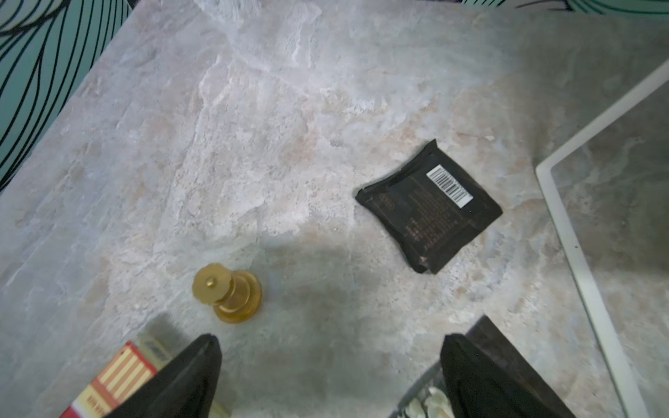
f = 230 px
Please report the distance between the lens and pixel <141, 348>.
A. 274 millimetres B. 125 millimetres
B. 125 millimetres
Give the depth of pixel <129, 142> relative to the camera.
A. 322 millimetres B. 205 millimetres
B. 205 millimetres
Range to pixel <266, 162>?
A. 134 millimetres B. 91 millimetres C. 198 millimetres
C. 198 millimetres
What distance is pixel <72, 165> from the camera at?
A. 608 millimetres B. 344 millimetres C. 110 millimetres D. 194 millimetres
D. 194 millimetres
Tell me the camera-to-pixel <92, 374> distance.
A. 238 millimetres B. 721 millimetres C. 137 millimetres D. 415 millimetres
C. 137 millimetres
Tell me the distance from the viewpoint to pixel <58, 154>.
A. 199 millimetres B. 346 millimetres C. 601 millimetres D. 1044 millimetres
A. 199 millimetres
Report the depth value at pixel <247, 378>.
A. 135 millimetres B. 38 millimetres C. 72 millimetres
A. 135 millimetres
